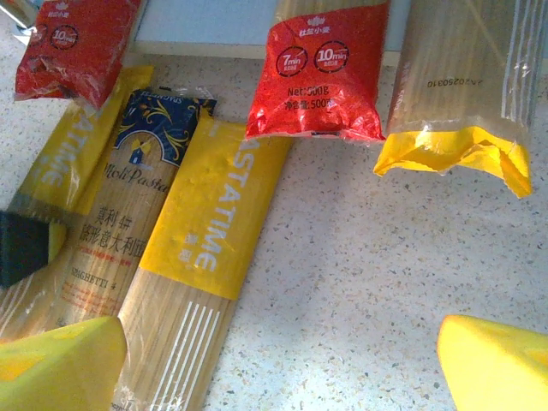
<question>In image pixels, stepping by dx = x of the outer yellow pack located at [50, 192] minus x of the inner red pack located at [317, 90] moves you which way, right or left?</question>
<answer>left</answer>
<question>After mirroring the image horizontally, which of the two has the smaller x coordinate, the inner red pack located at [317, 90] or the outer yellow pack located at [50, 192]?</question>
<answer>the inner red pack</answer>
